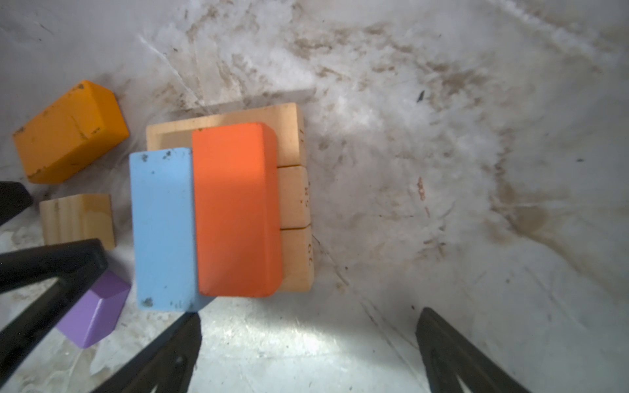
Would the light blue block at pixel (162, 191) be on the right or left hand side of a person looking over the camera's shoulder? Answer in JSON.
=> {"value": "left"}
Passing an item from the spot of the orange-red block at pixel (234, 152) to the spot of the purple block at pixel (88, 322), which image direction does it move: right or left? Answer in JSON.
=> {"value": "left"}
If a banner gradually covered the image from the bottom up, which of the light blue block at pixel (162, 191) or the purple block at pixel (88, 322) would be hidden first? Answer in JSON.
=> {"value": "the purple block"}
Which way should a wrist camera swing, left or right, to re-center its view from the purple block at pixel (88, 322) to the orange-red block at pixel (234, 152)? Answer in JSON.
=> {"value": "right"}
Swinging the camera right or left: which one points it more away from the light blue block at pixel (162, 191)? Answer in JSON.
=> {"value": "right"}
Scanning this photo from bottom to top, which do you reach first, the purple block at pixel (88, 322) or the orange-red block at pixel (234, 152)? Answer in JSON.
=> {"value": "the purple block"}
